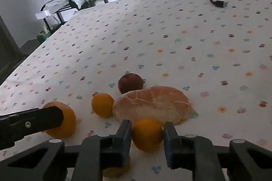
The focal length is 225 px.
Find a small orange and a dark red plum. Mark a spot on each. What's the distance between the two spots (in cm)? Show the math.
Small orange: at (147, 134), depth ~ 12.9 cm
Dark red plum: at (130, 83), depth ~ 22.9 cm
Difference in the image plane ~ 3.2 cm
Depth difference = 22.9 - 12.9 = 10.0 cm
Distance = sqrt(difference in the image plane**2 + depth difference**2) = sqrt(3.2**2 + 10.0**2) = 10.5 cm
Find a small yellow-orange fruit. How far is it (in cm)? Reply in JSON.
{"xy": [102, 104], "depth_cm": 21.5}
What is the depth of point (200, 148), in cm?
8.7
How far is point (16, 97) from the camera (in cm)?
30.4
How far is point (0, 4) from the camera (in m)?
2.210
